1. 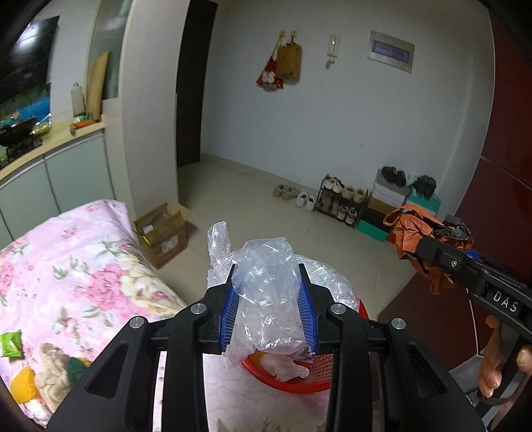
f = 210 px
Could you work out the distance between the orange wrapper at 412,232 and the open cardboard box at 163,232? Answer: approximately 1.07 metres
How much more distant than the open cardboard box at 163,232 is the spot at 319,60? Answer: approximately 0.32 metres
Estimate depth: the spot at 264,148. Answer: approximately 1.99 metres
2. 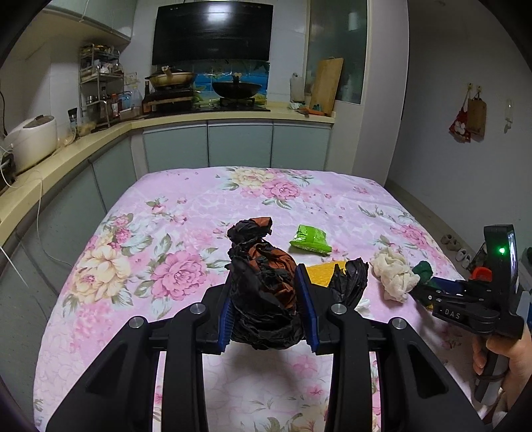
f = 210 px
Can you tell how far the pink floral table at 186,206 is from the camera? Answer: approximately 0.35 metres
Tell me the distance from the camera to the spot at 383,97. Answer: approximately 0.81 metres
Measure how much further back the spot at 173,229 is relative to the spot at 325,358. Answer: approximately 0.14 metres
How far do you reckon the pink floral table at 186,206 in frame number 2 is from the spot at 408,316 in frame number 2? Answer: approximately 0.39 metres
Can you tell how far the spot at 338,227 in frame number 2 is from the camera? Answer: approximately 0.34 metres
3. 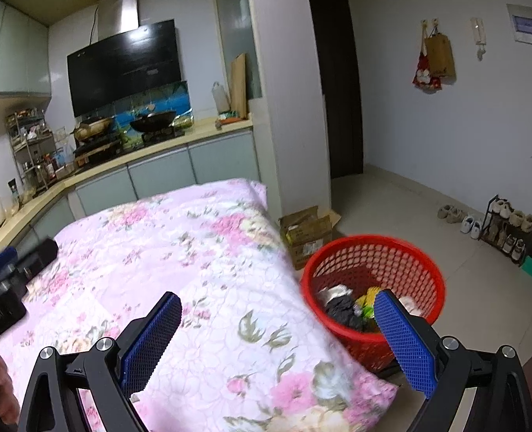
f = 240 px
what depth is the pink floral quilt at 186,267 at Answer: approximately 0.36 metres
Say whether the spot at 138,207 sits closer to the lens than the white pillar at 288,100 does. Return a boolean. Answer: true
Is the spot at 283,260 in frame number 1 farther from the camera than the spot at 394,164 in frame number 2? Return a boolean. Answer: false
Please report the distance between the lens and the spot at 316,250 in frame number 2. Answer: approximately 0.28 metres
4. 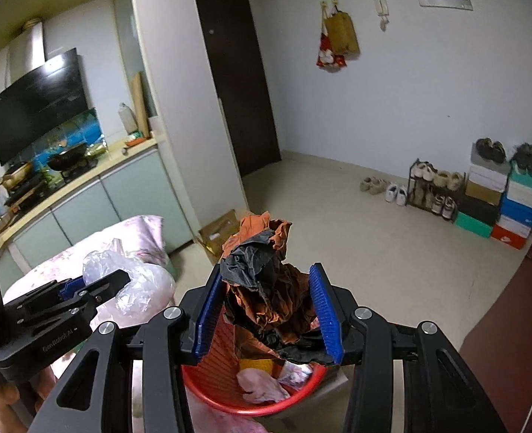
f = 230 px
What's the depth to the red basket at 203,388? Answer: approximately 0.22 metres
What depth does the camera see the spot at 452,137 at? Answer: approximately 1.10 metres
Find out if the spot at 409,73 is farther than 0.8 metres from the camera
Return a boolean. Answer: true
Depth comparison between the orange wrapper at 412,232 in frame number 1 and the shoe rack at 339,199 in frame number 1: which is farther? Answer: the shoe rack
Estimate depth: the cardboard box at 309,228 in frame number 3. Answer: approximately 1.24 metres
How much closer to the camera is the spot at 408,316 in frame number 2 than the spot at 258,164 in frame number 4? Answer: 2.26 metres
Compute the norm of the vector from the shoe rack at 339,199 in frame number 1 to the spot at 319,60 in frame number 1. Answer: approximately 1.24 metres
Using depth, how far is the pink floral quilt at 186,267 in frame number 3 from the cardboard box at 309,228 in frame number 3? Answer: approximately 0.94 metres
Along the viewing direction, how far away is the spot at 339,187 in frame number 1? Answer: approximately 1.60 metres
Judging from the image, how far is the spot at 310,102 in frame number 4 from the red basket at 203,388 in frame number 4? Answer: approximately 2.17 metres
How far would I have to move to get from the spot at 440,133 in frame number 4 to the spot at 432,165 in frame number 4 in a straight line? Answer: approximately 0.26 metres
